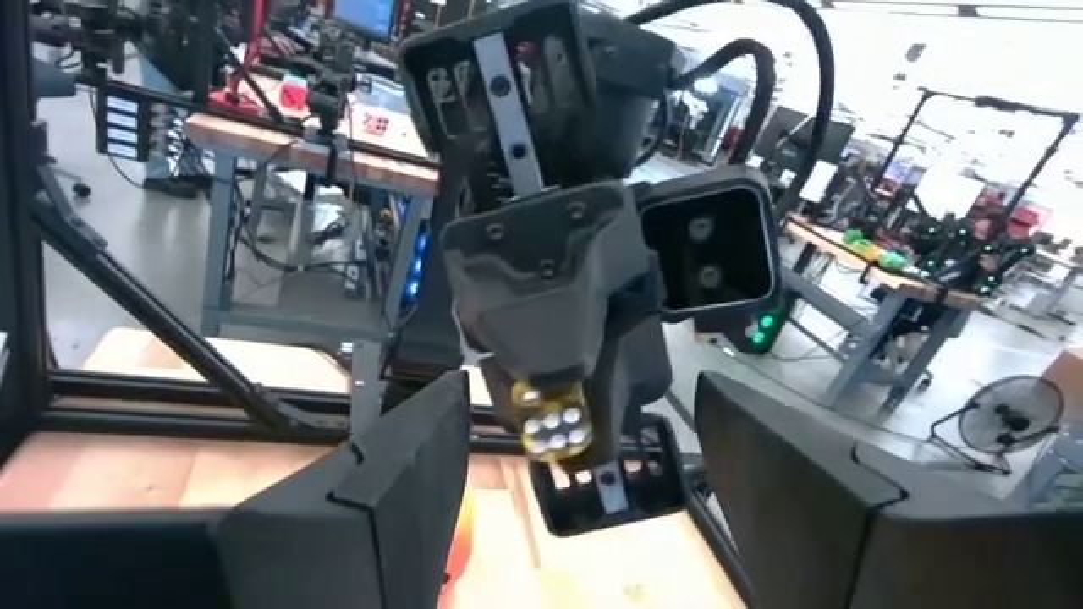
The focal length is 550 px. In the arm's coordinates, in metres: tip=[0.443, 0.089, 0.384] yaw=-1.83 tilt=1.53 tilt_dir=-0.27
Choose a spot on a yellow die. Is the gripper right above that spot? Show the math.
Yellow die: at (557, 420)
Spot straight below the gripper: (582, 417)
Offset right in the picture ≈ -0.004 m
Offset up in the picture ≈ 0.000 m
Picture right, in the arm's axes = (cos(yaw), sin(yaw)) = (cos(-1.83), sin(-1.83)) = (-0.256, -0.967)
Picture up, in the arm's axes = (-sin(yaw), cos(yaw)) = (0.967, -0.256)
Move = offset right × picture right + offset up × picture up = -0.004 × (-0.256, -0.967) + 0.000 × (0.967, -0.256) = (0.001, 0.004) m
Target = tip + move = (0.443, 0.089) + (0.001, 0.004) = (0.444, 0.093) m
Distance to move = √(0.001² + 0.004²) = 0.004 m
Lined up (within 0.02 m)? 0.004 < 0.02, so yes
